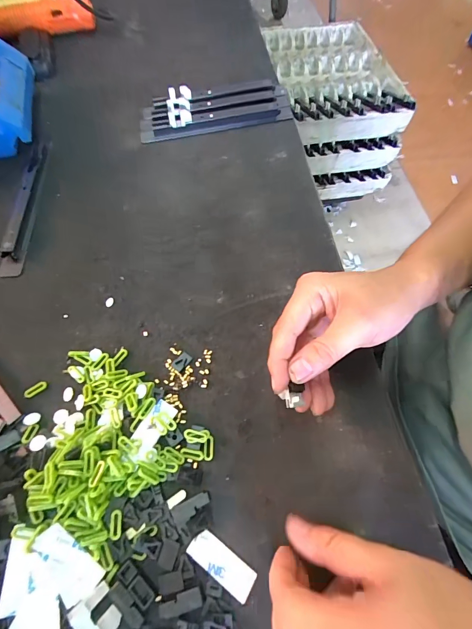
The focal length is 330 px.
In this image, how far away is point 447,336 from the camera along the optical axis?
35.6 cm

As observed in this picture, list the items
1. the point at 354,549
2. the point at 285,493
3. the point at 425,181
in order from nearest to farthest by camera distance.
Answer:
the point at 354,549
the point at 285,493
the point at 425,181

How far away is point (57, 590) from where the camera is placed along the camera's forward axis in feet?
0.740

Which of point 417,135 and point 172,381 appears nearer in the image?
point 172,381

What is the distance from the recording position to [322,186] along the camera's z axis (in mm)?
1087

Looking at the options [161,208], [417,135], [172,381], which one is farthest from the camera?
[417,135]

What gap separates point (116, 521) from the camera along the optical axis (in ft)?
0.814

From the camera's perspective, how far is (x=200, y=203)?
15.29 inches

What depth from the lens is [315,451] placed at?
0.917 feet

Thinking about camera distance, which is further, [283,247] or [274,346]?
[283,247]

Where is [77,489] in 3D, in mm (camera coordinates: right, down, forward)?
(-121, 133, 248)

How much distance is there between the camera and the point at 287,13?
1.814 m

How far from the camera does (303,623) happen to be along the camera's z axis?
0.190 meters

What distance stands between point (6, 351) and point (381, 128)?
1085mm

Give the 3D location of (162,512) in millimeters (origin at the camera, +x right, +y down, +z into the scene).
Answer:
(-58, 153, 257)

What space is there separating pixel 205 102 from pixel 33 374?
398 millimetres

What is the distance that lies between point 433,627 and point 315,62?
135.8 cm

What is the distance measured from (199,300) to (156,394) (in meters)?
0.103

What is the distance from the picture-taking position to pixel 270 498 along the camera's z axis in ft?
0.868

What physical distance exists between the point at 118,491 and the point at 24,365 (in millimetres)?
151

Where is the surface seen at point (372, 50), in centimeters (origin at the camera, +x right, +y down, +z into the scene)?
(46.3, -89.8, 110.4)

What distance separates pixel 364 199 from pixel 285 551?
1.323m
